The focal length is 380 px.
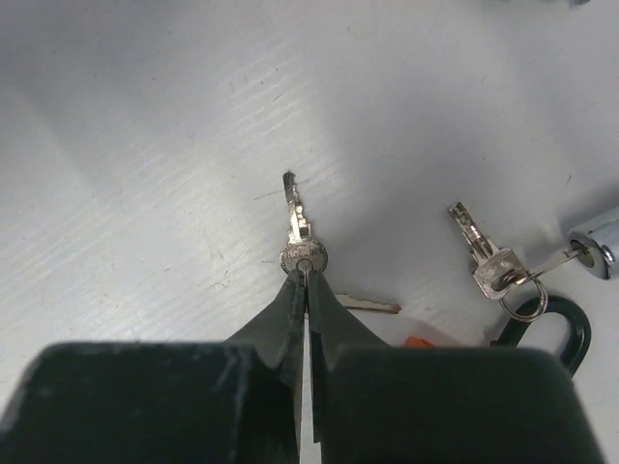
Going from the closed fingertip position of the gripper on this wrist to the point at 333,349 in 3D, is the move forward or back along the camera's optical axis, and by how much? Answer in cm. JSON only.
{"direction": "back", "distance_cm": 7.6}

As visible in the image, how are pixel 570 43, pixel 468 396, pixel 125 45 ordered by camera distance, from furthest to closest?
pixel 125 45 > pixel 570 43 > pixel 468 396

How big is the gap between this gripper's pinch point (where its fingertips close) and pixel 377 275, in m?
0.030

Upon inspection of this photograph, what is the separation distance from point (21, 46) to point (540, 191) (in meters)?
0.221

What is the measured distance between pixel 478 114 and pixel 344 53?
5.5cm

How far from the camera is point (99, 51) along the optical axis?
0.155 metres

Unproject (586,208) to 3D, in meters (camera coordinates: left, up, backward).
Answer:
(-0.104, 0.010, -0.140)

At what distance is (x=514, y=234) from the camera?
0.476 feet

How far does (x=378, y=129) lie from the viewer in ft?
0.477

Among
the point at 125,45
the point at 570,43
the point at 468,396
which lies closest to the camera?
the point at 468,396

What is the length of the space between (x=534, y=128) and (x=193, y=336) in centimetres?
16.5

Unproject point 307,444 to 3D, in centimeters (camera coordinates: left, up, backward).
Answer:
(0.1, -6.0, -10.8)

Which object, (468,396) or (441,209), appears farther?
(441,209)

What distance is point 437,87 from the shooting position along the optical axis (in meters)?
0.140

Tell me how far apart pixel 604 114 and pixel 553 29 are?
0.116ft

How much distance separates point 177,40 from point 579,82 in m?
0.153

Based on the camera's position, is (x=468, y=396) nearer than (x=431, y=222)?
Yes

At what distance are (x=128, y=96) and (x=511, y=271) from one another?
170 mm

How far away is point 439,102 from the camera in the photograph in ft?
0.462

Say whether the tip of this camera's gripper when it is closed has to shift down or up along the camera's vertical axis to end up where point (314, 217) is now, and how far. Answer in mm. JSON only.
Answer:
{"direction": "up", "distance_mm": 24}

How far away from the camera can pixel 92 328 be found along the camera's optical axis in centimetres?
17.9

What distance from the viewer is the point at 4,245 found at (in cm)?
17.7

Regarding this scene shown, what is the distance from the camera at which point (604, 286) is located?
0.472 feet

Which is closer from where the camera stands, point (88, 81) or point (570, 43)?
point (570, 43)

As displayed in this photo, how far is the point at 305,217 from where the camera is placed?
15.5 cm

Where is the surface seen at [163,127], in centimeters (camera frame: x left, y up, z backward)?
(6.2, 4.5, -15.7)

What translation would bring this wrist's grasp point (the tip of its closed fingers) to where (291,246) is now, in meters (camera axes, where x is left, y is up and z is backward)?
(0.007, 0.013, -0.008)
